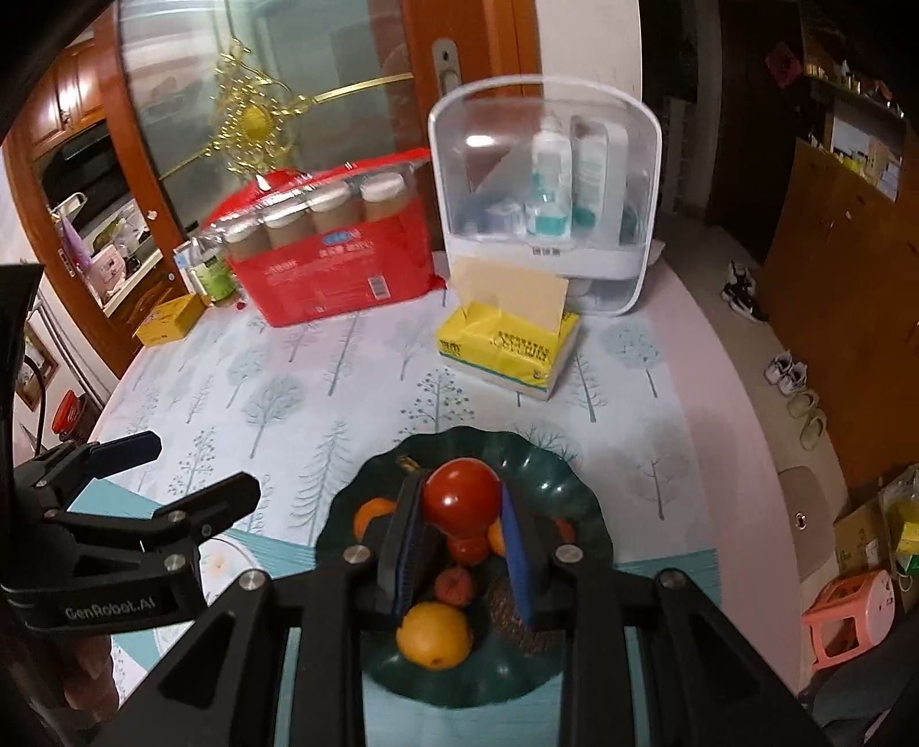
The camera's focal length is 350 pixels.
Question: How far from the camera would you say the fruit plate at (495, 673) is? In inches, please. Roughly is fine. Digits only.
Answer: 8

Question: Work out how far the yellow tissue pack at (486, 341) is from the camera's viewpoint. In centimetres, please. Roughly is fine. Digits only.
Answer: 35

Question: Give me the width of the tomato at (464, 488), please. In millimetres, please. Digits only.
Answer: 25

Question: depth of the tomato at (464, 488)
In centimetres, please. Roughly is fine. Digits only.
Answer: 11

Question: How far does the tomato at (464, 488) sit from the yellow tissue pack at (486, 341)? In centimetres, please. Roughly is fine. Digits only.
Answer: 26

